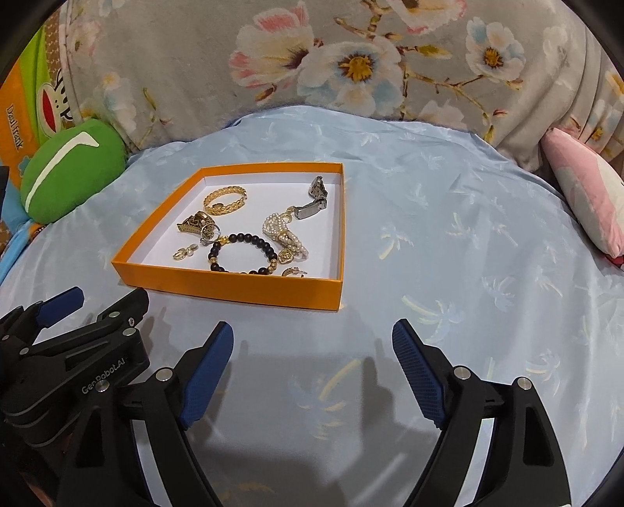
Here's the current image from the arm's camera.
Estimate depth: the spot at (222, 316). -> 6.5 inches
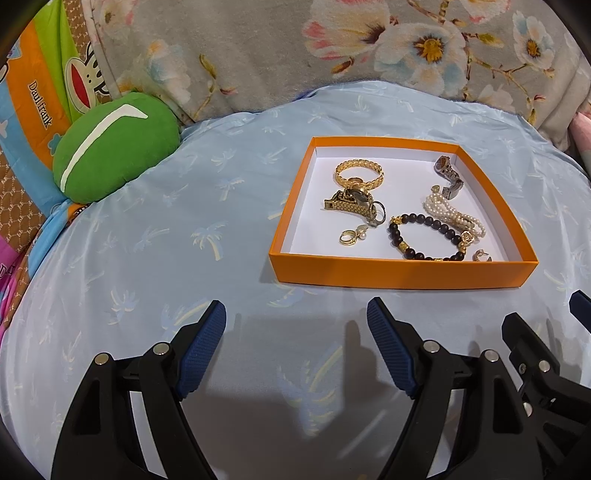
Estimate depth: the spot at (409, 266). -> 4.9 inches
